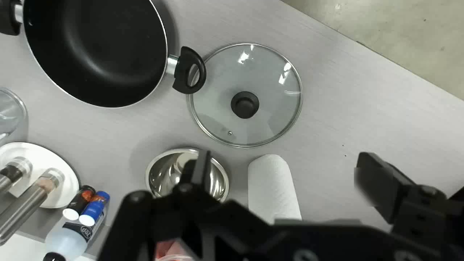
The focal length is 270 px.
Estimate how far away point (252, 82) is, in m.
0.573
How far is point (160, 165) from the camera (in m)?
0.676
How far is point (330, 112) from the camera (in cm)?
59.5
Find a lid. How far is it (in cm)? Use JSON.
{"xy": [268, 76], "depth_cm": 56.4}
